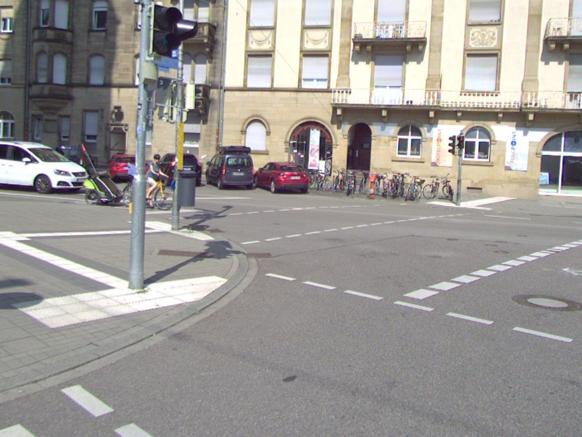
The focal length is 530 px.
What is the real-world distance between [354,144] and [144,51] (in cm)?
2796

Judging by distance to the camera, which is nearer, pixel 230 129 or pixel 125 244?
pixel 125 244

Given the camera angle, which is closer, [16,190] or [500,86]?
[16,190]

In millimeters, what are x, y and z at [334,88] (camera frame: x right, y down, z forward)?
(2447, -7082, 29705)

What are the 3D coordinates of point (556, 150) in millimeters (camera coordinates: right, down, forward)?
(13918, -3450, 27985)

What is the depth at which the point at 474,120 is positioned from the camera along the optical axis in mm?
28693

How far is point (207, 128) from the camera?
32817mm

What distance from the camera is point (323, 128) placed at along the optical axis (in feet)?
102

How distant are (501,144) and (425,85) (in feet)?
16.7

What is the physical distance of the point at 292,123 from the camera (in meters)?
31.4

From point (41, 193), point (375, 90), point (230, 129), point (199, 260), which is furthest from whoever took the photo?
point (230, 129)

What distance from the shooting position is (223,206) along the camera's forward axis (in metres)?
17.4

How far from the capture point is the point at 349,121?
99.8 feet

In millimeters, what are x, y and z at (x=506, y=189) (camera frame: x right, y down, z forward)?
(11511, -1502, 28602)

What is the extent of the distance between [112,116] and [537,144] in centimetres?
2600

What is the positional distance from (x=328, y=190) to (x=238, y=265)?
19002mm

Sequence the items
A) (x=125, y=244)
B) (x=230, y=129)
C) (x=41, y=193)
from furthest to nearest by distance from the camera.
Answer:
(x=230, y=129) → (x=41, y=193) → (x=125, y=244)

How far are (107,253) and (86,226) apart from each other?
121 inches

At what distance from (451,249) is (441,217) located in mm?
6447

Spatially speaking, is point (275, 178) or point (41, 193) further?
point (275, 178)

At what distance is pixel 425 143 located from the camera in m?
29.5

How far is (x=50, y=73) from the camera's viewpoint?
3450 centimetres

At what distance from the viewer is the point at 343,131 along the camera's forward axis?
30.6 m
